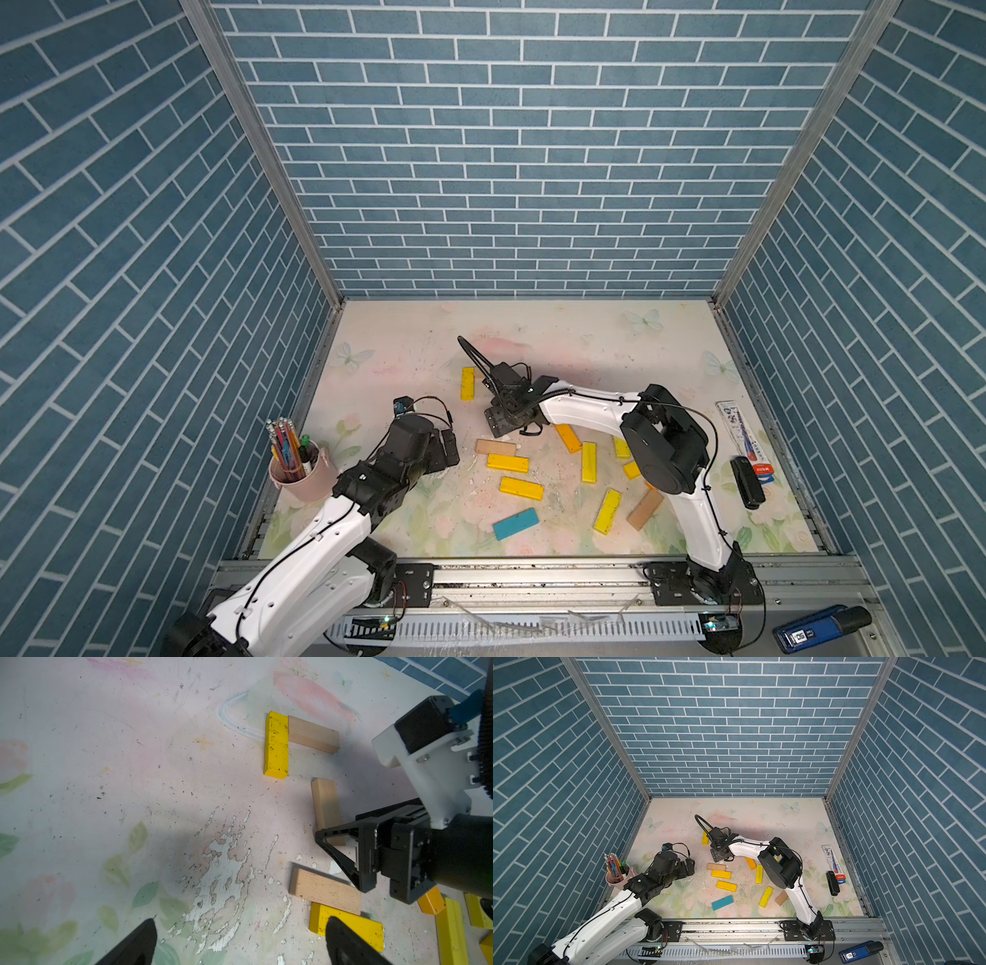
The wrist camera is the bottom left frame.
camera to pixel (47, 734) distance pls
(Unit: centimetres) 17.5 centimetres
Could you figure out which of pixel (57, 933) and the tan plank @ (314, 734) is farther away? the tan plank @ (314, 734)
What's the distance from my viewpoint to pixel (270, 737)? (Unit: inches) 9.3 inches
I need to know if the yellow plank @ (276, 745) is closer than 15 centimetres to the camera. no
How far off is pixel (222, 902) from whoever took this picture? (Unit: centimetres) 18.1 centimetres
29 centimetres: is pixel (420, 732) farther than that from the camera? no
